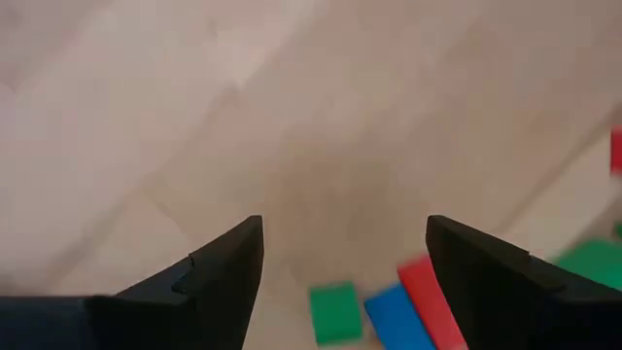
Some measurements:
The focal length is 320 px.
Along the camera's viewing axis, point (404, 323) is 21.1 cm out.
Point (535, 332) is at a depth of 6.2 cm.
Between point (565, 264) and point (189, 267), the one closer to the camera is point (189, 267).
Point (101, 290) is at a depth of 20.5 cm.
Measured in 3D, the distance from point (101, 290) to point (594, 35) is 36.3 cm.
